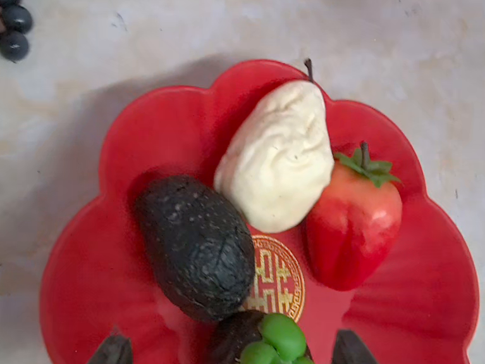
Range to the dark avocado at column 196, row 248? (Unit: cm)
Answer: ~21.7 centimetres
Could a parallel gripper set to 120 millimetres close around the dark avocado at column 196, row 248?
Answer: yes
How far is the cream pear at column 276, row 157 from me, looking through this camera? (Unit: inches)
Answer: ~9.5 inches
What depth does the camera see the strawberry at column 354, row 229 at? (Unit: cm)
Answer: ~25.7 centimetres
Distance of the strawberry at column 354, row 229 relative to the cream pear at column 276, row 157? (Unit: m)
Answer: ~0.067 metres
